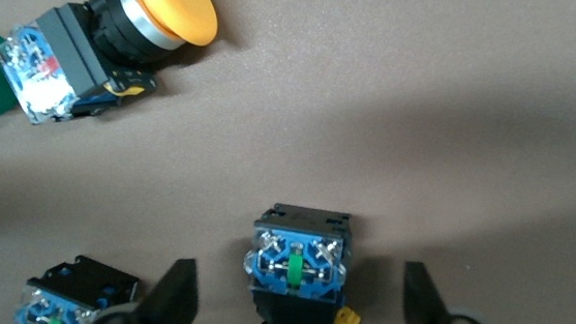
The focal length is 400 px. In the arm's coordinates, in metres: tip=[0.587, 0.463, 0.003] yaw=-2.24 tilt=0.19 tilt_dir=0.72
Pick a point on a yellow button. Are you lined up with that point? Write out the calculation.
Yellow button: pixel (122, 33)
Spot straight below the gripper: (304, 273)
Offset right in the image: about -0.058 m
Offset up in the image: about 0.096 m
Image right, in the arm's axes = (cos(yaw), sin(yaw)) = (cos(-2.24), sin(-2.24)) = (-0.620, -0.784)
Image up, in the arm's axes = (-sin(yaw), cos(yaw)) = (0.784, -0.620)
Move = offset right * image right + offset up * image up = -0.058 * (-0.620, -0.784) + 0.096 * (0.784, -0.620) = (0.111, -0.014) m
New position = tip + move = (0.587, 0.463) + (0.111, -0.014) = (0.698, 0.449) m
Distance to move = sqrt(0.111^2 + (-0.014)^2) = 0.112 m
Lined up (within 0.02 m)? 0.112 >= 0.02, so no
